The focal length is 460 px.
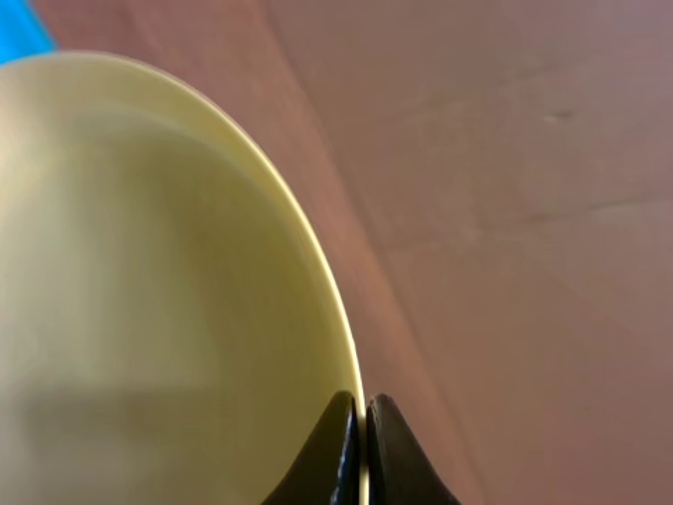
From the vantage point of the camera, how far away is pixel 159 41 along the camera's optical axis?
1.138 feet

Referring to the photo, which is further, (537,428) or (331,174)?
(537,428)

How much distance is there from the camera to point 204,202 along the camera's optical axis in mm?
121

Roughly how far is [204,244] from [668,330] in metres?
0.52

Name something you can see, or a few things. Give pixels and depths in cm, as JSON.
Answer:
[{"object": "yellow-green plate", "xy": [126, 309], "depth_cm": 12.8}]

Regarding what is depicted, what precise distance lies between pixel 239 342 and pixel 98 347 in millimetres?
42

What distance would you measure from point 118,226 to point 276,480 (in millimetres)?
80

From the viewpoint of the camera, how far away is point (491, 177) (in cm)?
45.7

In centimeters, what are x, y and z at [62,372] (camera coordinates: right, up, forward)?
(-7.7, -3.4, 13.2)

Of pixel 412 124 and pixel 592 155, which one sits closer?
pixel 592 155

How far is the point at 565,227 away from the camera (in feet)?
1.48

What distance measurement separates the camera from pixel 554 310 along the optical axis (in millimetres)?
508

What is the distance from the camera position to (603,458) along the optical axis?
1.967ft

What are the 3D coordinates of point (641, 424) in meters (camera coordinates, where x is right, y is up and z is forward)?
(0.378, -0.213, 0.539)

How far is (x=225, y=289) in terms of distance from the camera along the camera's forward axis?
120mm

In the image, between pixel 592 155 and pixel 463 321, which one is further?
pixel 463 321

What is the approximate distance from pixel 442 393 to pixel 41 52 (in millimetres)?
563

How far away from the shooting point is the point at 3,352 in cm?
13.6
